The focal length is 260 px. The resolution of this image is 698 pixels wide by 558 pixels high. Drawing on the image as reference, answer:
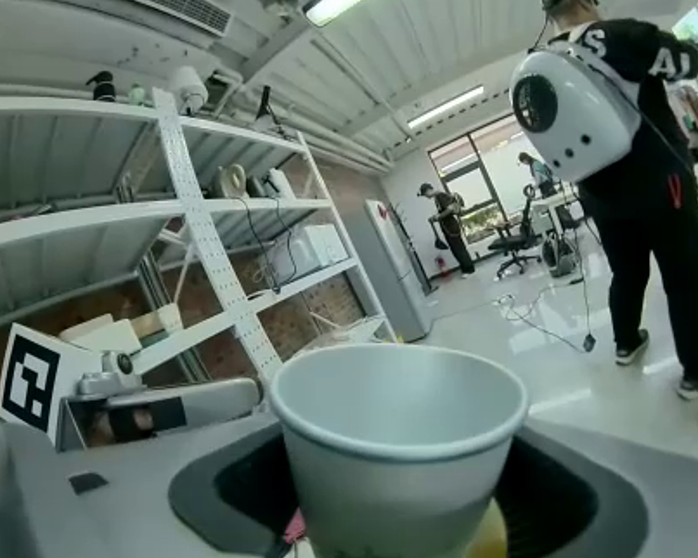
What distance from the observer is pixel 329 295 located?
2.454 meters

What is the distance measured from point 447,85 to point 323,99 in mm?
1800

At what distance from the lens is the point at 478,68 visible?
247.8 cm

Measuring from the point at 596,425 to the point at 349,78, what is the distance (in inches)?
135.20

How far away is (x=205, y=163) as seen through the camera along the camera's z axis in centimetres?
134.9

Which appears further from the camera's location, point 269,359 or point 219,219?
point 219,219

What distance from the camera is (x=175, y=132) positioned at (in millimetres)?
905

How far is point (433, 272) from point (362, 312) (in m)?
2.680

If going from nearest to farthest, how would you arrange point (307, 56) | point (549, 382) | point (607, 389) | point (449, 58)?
point (607, 389) < point (549, 382) < point (307, 56) < point (449, 58)

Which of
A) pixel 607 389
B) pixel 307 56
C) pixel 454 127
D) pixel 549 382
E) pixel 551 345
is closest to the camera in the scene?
pixel 607 389

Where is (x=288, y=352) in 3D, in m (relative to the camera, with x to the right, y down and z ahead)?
(-0.439, 0.516, 1.832)

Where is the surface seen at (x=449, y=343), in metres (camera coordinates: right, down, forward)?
(0.855, 0.562, 2.093)

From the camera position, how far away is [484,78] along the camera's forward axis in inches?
120.30

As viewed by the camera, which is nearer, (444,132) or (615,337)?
(615,337)

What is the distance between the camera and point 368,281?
5.685 ft

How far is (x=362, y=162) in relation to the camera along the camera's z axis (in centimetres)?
401.0

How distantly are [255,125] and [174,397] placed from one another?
6.221 feet

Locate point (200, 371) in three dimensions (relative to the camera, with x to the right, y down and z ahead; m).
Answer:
(-0.760, 0.450, 1.223)

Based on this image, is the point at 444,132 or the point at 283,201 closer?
the point at 283,201

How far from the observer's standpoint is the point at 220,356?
4.658ft

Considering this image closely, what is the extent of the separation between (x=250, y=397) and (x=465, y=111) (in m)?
5.496

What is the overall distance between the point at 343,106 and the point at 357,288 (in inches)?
88.54

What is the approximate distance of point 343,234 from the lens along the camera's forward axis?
170.2cm
